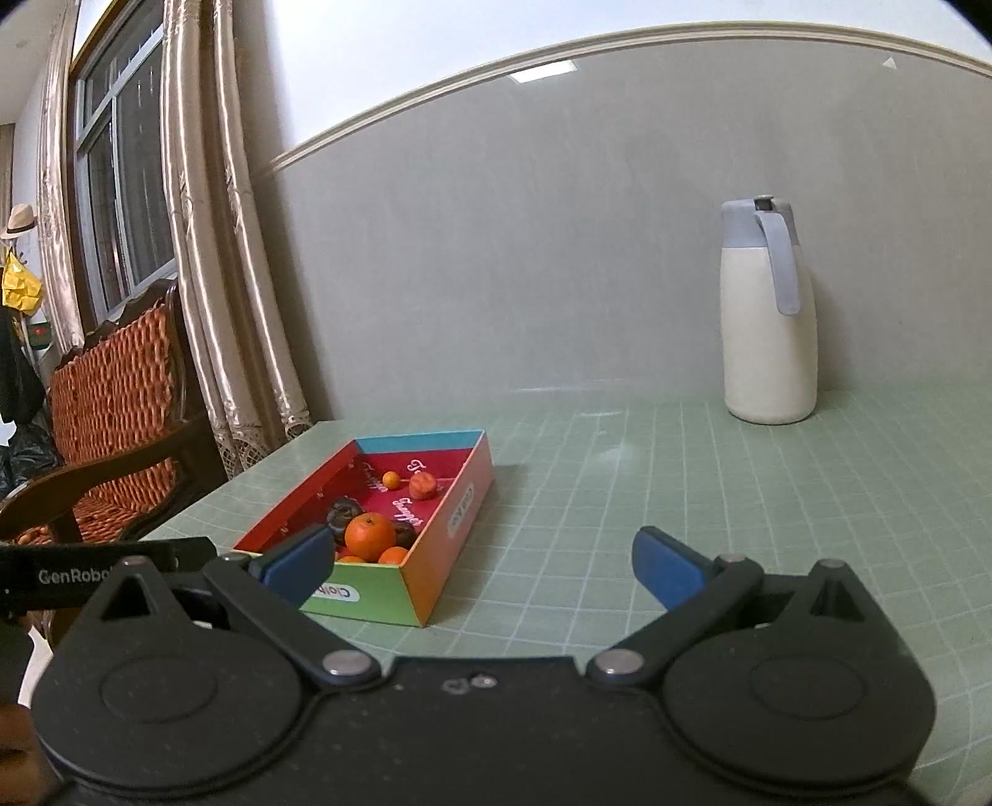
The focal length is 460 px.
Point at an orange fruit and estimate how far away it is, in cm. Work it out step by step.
Location: (370, 532)
Opposite edges: (354, 517), (383, 551)
Size in pixels = sqrt((383 - 354)^2 + (551 - 517)^2) = 45 px
Real size ≈ 3.5 cm
Distance from the camera = focal length * real size / size in pixels = 460 * 3.5 / 45 = 35.8 cm
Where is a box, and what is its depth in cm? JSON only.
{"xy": [394, 594], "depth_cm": 28.7}
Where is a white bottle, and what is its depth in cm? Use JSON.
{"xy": [766, 289], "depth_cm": 41.4}
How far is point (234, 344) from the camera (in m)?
0.777
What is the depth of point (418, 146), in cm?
63.8
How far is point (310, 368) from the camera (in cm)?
88.6
